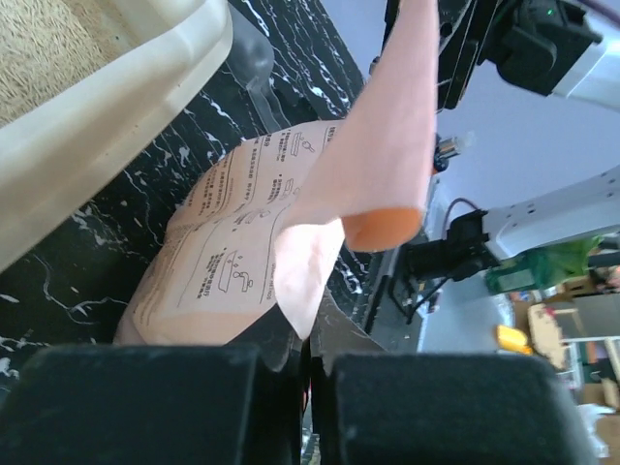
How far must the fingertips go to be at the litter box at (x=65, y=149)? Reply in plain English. Distance from the claw tips to the litter box is estimated at 0.114m.
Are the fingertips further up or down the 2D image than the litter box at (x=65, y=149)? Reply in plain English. In the 2D image, the fingertips appear further down.
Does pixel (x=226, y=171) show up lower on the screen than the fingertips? No.
